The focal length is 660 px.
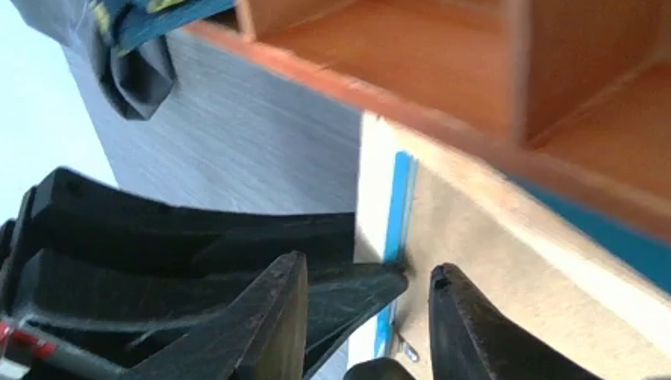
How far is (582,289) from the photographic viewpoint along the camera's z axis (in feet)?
0.553

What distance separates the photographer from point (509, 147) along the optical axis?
0.112 m

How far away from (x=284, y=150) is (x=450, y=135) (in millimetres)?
183

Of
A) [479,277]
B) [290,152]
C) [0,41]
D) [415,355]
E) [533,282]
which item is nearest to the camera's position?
[533,282]

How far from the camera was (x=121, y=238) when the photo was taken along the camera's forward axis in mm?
231

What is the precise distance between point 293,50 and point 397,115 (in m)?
0.039

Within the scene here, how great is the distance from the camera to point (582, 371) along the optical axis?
8.1cm

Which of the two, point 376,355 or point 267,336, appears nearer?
point 267,336

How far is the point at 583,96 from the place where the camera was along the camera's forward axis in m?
0.115

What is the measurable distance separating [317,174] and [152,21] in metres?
0.117

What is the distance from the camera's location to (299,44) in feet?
0.528

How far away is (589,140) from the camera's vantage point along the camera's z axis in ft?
0.355

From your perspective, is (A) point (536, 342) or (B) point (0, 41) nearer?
(A) point (536, 342)

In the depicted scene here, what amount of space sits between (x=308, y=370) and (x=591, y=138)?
15.8cm

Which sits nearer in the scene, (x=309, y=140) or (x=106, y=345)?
(x=106, y=345)

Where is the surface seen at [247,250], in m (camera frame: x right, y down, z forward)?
(-0.031, 0.022, 0.242)

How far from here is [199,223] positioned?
0.790ft

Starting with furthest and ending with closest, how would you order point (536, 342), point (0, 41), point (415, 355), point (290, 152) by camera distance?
point (0, 41) → point (290, 152) → point (415, 355) → point (536, 342)

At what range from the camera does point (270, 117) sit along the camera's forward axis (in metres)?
0.295

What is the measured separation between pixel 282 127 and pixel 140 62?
12.1 cm

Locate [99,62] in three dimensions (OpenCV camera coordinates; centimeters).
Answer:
(-12.6, -6.9, 36.2)

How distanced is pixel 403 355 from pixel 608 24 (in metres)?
0.189

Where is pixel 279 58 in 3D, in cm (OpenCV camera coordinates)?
(-1.3, -3.2, 16.1)
